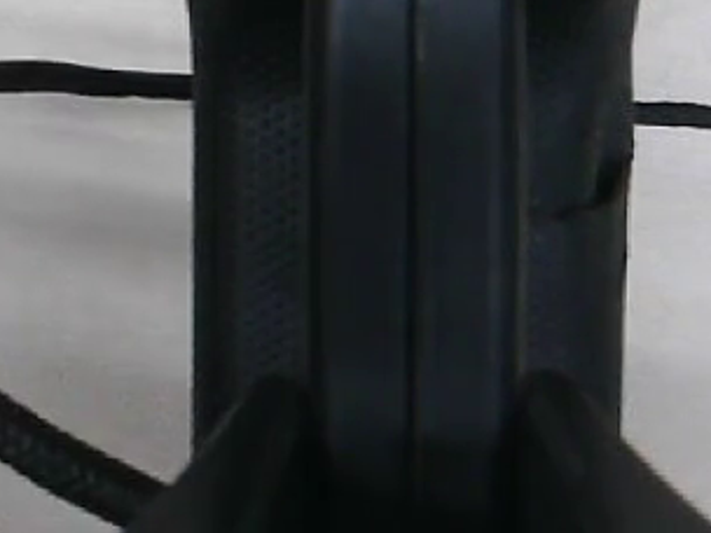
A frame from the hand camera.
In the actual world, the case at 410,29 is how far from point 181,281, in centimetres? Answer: 23.5 centimetres
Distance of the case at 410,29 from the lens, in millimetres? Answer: 106 millimetres
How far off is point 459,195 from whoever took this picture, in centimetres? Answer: 10.6 centimetres
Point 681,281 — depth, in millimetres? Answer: 316 millimetres
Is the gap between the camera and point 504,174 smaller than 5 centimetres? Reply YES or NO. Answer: NO
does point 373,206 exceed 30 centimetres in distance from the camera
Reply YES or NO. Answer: NO
